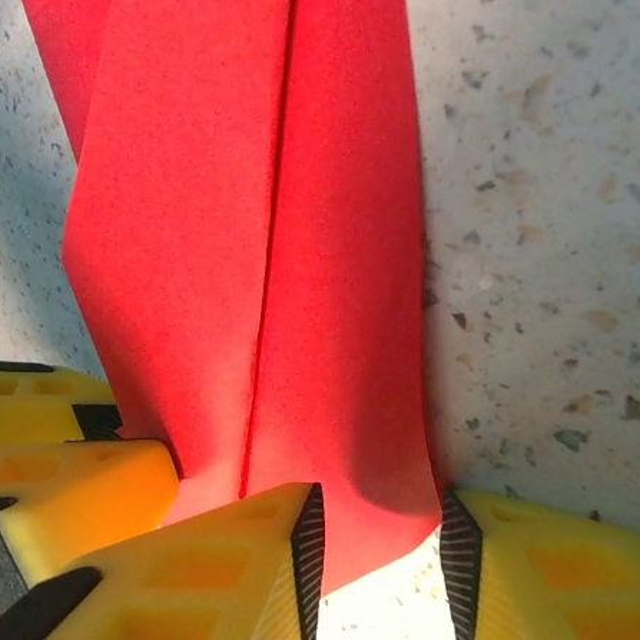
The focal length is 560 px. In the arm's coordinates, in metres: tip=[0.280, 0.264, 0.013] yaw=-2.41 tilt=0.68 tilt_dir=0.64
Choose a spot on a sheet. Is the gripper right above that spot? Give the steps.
Sheet: pixel (275, 239)
Where the gripper would land: (400, 496)
Gap right in the image: about -0.026 m
Gap up in the image: about 0.041 m
Image right, in the arm's axes = (cos(yaw), sin(yaw)) = (cos(-2.41), sin(-2.41)) = (-0.744, -0.668)
Image up, in the arm's axes = (-sin(yaw), cos(yaw)) = (0.668, -0.744)
Move = gap right * image right + gap up * image up = -0.026 * (-0.744, -0.668) + 0.041 * (0.668, -0.744) = (0.047, -0.013) m
New position = tip + move = (0.280, 0.264) + (0.047, -0.013) = (0.327, 0.251) m
Length of the move = sqrt(0.047^2 + (-0.013)^2) = 0.049 m
Lined up (within 0.02 m)? 0.049 >= 0.02, so no
